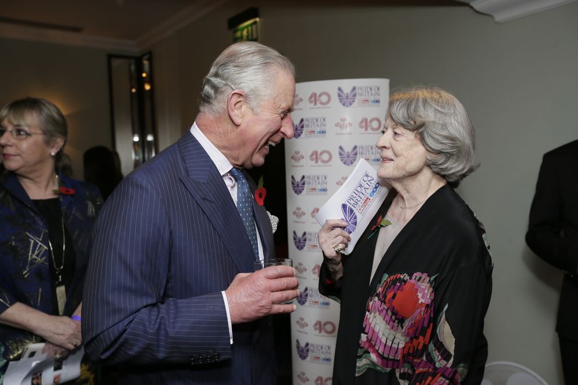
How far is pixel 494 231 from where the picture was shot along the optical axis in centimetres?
322

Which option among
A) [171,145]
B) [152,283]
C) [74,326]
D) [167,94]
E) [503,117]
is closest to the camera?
[152,283]

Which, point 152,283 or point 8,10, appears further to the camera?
point 8,10

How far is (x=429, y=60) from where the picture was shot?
11.8 ft

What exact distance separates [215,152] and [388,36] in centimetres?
286

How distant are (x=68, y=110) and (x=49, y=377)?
6.43m

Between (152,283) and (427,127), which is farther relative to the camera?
(427,127)

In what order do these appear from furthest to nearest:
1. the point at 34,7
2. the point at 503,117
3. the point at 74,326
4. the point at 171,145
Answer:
the point at 34,7 → the point at 503,117 → the point at 74,326 → the point at 171,145

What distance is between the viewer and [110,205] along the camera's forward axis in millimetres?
1296

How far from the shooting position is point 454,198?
163cm

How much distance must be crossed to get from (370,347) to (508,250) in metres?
1.92

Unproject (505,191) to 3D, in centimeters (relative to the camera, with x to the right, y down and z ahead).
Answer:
(142, -1, 315)

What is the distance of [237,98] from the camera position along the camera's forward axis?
1.49 metres

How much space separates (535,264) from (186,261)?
8.07 feet

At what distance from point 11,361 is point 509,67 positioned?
125 inches

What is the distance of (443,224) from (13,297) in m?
1.80

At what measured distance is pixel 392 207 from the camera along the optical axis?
185cm

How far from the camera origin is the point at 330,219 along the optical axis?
184 cm

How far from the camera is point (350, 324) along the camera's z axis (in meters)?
1.74

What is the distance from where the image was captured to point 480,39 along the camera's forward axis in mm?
3252

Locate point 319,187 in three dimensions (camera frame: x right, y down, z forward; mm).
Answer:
(183, -33, 2918)

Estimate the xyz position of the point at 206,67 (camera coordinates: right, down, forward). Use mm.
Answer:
(-1110, -1678, 6461)

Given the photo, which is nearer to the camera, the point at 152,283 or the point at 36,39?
the point at 152,283
